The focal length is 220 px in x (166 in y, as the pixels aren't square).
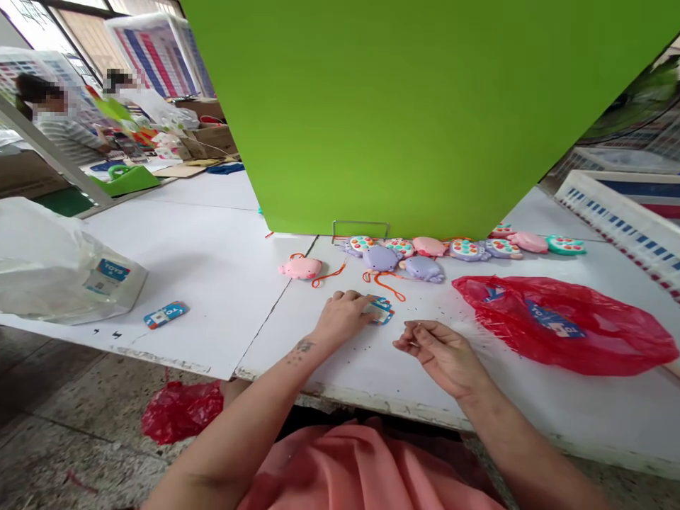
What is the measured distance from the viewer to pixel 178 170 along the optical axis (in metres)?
1.073

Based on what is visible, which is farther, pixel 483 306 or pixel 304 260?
pixel 304 260

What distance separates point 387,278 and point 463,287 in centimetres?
15.0

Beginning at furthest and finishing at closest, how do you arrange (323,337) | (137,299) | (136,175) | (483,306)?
1. (136,175)
2. (137,299)
3. (483,306)
4. (323,337)

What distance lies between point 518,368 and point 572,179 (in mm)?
903

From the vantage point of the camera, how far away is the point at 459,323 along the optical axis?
416mm

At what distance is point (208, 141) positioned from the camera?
1.142m

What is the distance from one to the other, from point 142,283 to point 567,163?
369.4 cm

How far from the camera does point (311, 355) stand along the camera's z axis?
0.303 m

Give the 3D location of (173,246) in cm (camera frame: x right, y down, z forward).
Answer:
(-46.6, -3.1, 60.6)

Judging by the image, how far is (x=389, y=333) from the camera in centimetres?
40.2

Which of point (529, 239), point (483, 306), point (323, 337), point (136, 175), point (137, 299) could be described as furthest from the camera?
point (136, 175)

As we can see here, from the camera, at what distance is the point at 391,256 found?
1.707 feet

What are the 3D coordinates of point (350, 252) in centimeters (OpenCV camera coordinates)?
(2.5, -0.8, 56.2)

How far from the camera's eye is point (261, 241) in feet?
2.061

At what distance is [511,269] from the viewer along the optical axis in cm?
52.9

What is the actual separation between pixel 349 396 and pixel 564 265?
2.054 feet

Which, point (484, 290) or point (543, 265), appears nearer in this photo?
point (484, 290)

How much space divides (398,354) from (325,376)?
127mm

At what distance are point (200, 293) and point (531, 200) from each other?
118.9 cm

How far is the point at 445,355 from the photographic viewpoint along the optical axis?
10.98 inches

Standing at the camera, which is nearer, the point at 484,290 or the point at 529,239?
the point at 484,290

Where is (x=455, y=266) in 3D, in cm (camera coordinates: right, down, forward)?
(27.8, 3.6, 54.0)
